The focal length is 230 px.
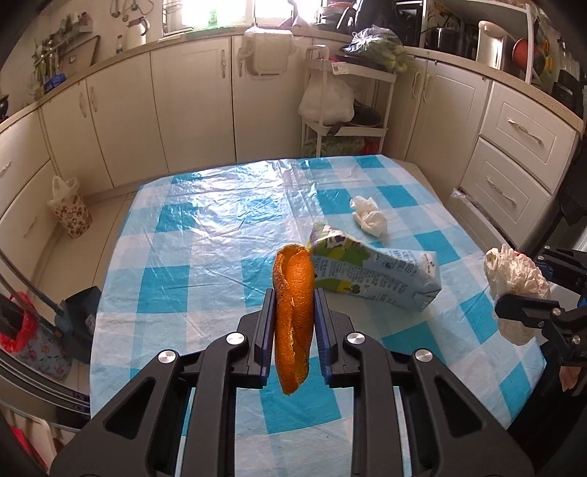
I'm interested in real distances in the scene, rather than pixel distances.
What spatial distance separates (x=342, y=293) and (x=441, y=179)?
819 millimetres

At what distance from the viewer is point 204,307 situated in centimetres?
18.9

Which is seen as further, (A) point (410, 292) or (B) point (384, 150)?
(B) point (384, 150)

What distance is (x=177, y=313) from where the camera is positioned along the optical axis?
0.593 feet

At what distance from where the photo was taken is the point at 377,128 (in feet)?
2.934

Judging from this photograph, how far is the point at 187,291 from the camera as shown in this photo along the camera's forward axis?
0.651 feet

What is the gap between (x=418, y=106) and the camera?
73.5 centimetres

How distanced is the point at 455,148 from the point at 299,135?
751mm

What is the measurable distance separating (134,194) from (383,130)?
52.52 inches

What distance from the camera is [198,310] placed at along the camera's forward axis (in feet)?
0.612

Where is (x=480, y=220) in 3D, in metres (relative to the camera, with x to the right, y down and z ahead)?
(0.628, -0.059, 0.554)

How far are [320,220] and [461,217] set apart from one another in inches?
26.59

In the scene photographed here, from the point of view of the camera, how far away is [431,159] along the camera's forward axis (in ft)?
2.526

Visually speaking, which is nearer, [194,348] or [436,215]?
[194,348]

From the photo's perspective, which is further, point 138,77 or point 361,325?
point 138,77

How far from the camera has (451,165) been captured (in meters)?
0.670

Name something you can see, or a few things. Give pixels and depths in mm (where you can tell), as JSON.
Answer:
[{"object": "checked table", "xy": [205, 234], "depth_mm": 255}, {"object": "curled orange peel", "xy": [293, 312], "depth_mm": 105}, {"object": "bag liner", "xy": [62, 190]}, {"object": "crumpled tissue", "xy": [368, 216], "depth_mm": 269}, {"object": "white rack", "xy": [362, 131], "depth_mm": 883}, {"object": "juice carton", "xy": [370, 272], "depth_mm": 184}]

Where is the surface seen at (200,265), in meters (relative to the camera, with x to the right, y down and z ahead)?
(-0.096, 0.029, 0.222)
